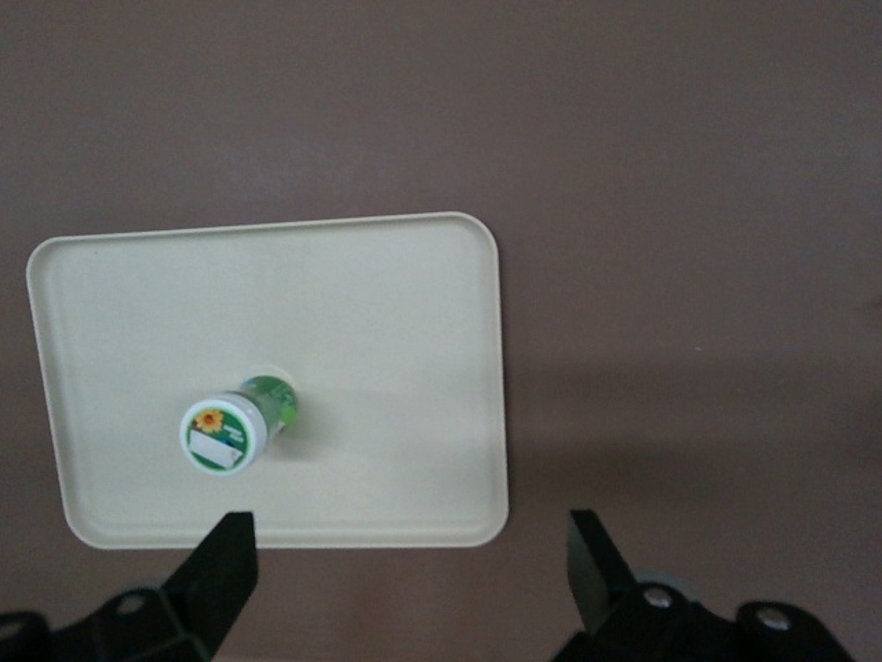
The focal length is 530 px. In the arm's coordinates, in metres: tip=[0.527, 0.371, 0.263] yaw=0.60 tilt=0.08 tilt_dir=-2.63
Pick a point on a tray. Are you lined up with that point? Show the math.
Tray: pixel (387, 317)
Going straight down, the gripper lands at: (464, 358)
Error right in the picture ≈ -0.060 m
Error up in the picture ≈ 0.033 m
Picture right, in the arm's axes = (cos(yaw), sin(yaw)) = (cos(0.60), sin(0.60)) = (0.825, 0.565)
Picture up, in the arm's axes = (-sin(yaw), cos(yaw)) = (-0.565, 0.825)
Move = error right · picture right + error up · picture up = -0.060 · (0.825, 0.565) + 0.033 · (-0.565, 0.825) = (-0.068, -0.007) m
Target = tip + move = (0.527, 0.371) + (-0.068, -0.007) = (0.459, 0.364) m
Length of the move = √((-0.068)² + (-0.007)²) = 0.068 m
Lined up (within 0.02 m)? 0.068 ≥ 0.02, so no
